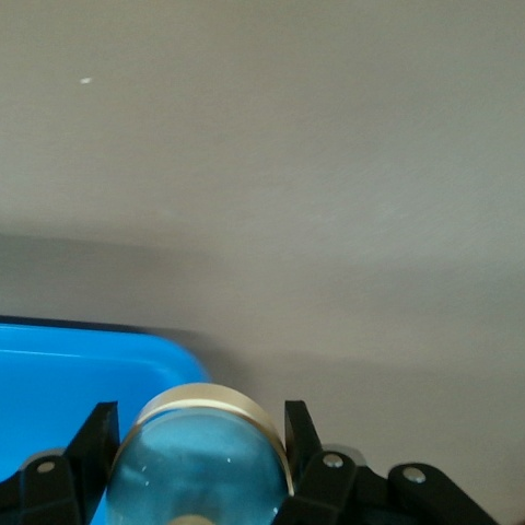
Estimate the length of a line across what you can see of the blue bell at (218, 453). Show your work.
Real size ≈ 5.2 cm
Edge pixels: (117, 453), (284, 453)
Size in the image = 284 - 117 = 167 px
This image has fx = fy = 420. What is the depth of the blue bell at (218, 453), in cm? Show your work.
Depth = focal length * real size / size in the image = 420 * 5.2 / 167 = 13.1 cm
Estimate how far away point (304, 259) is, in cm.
23.5
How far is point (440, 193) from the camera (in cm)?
23.5
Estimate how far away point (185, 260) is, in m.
0.233
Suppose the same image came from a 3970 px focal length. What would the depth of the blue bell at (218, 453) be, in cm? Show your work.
Depth = focal length * real size / size in the image = 3970 * 5.2 / 167 = 123.6 cm
